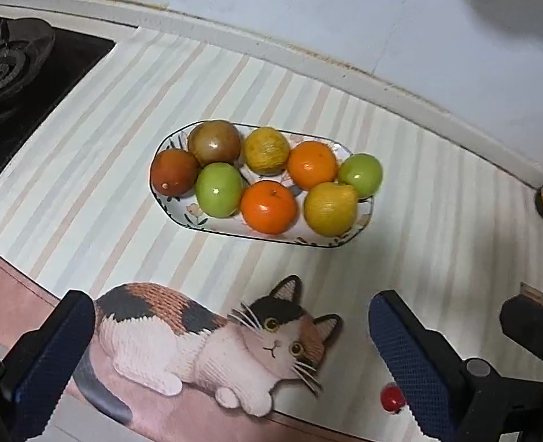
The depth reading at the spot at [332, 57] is 52.1 cm.
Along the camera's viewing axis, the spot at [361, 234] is 44.9 cm out.
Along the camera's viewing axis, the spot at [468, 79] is 45.5 cm out.
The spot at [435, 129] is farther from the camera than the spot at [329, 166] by 13.0 cm.
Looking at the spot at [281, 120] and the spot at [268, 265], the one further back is the spot at [281, 120].
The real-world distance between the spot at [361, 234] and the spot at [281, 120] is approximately 20.1 cm.
